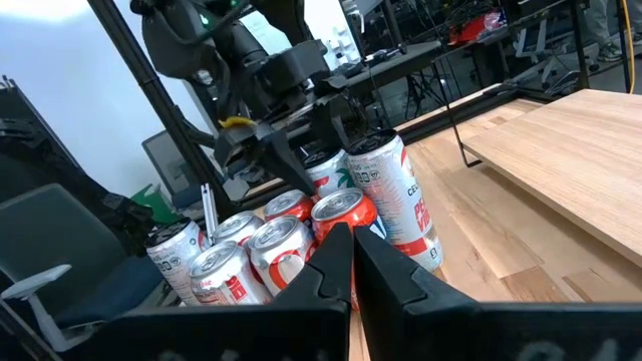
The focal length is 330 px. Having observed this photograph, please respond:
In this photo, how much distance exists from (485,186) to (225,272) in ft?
1.185

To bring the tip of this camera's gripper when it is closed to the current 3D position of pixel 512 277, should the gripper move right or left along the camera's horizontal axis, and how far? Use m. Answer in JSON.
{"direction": "right", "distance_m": 0.162}

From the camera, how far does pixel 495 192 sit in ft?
1.430

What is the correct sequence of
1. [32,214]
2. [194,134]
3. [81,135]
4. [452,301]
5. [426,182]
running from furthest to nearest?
1. [81,135]
2. [32,214]
3. [194,134]
4. [426,182]
5. [452,301]

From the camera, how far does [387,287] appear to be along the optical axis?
0.217ft

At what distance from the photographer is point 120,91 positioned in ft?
10.055

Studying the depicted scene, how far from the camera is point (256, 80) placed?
339 mm

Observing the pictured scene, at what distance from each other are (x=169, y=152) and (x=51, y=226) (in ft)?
5.580

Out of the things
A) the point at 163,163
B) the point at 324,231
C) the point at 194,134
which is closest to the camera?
the point at 324,231

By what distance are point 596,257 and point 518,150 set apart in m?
0.169

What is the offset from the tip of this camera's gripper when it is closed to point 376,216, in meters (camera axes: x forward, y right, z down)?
(0.201, 0.035, 0.016)

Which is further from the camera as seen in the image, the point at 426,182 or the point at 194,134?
the point at 194,134

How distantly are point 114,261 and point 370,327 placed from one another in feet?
7.414

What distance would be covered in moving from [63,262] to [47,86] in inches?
69.00

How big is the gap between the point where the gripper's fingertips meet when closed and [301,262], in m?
0.205

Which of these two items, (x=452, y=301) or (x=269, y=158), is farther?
(x=269, y=158)

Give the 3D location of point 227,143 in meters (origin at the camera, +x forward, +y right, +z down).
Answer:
(0.297, -0.092, -0.033)

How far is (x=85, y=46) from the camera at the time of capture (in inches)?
112.82

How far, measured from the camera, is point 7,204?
163.7cm

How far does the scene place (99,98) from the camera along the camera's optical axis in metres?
2.937

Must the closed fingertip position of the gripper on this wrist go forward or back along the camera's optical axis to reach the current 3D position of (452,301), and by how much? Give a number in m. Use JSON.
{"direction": "back", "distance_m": 0.050}

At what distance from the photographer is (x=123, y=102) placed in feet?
10.129

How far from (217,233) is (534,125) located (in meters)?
0.449

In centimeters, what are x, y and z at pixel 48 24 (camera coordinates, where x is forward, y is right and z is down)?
(268.1, -232.0, -128.9)

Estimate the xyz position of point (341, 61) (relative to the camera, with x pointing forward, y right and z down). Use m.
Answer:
(3.307, 0.136, -1.201)

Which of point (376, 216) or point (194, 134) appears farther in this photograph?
point (194, 134)

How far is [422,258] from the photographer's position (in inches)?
13.54
